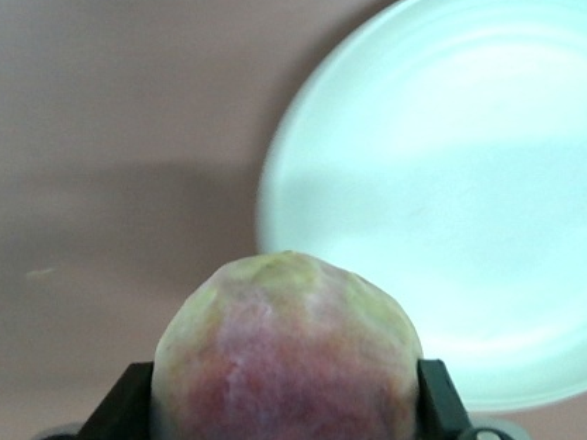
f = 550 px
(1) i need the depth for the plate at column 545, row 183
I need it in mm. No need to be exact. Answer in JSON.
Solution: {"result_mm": 249}
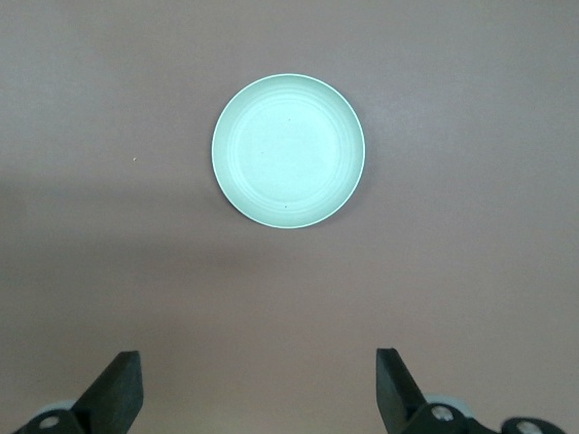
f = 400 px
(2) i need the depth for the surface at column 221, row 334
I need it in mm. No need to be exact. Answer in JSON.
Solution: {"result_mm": 652}
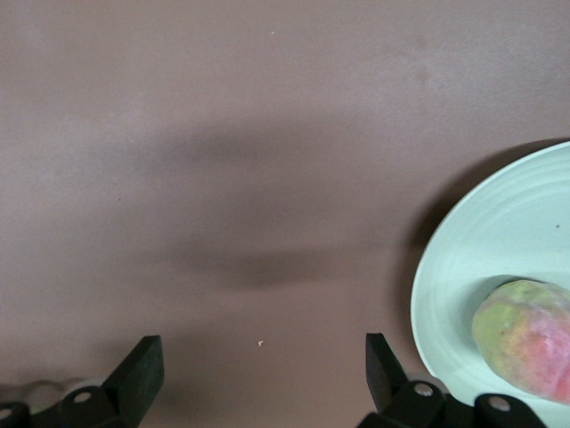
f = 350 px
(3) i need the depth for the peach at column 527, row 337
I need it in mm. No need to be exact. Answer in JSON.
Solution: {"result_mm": 212}
